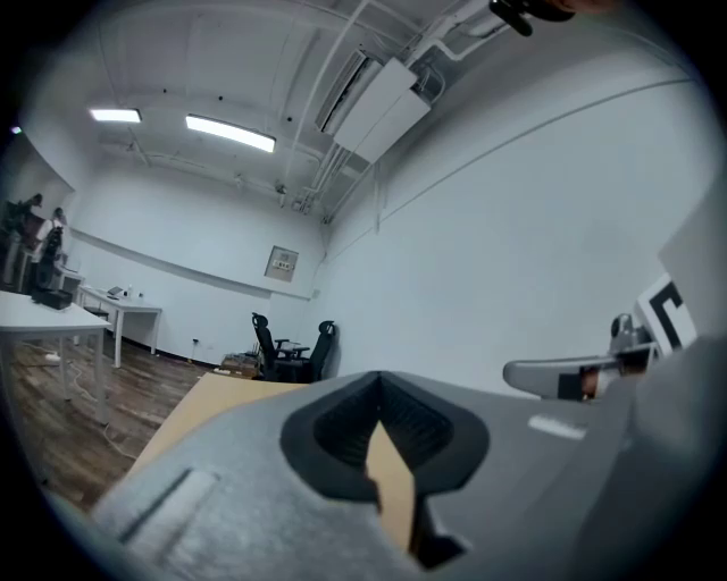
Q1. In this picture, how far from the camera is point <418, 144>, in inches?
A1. Point <418, 144> sits about 51.7 inches away.

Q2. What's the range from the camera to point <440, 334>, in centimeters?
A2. 75.7 centimeters, roughly.

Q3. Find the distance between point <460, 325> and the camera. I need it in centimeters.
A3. That's 68.3 centimeters.

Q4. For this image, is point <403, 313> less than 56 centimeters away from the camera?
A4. No

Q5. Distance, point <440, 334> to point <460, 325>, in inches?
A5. About 4.4 inches, straight-line.

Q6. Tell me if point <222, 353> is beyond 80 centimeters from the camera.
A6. Yes

